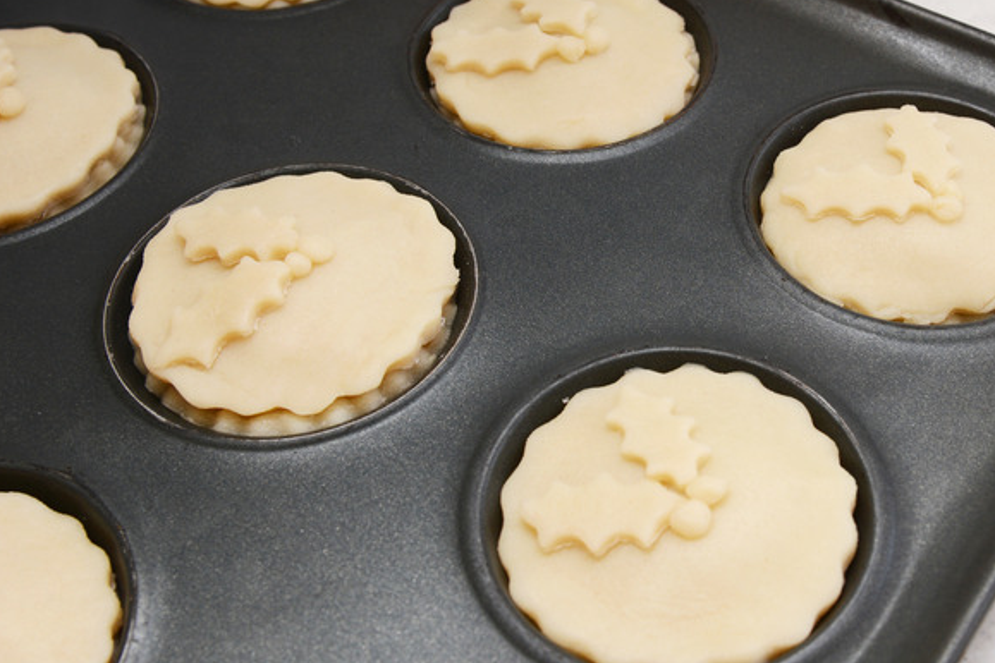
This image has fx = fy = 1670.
Quick one: depth of the pale uncooked dough @ column 677, row 523? Give it in inches. A rough figure will do. Answer in a sentence. The camera is 12 in from the pale uncooked dough @ column 677, row 523.
Quick one: depth of the surface at column 107, row 387? Give it in inches. A rough figure will do. Answer in a sentence. The camera is 13 in from the surface at column 107, row 387.
Quick one: depth of the surface at column 73, row 514? Give it in inches. A rough figure will do. Answer in a sentence. The camera is 12 in from the surface at column 73, row 514.
Quick one: depth of the surface at column 318, row 445? Give it in inches. A rough figure will do. Answer in a sentence. The camera is 12 in from the surface at column 318, row 445.
Quick one: depth of the surface at column 569, row 486? Give it in inches. A rough figure will do. Answer in a sentence. The camera is 12 in from the surface at column 569, row 486.
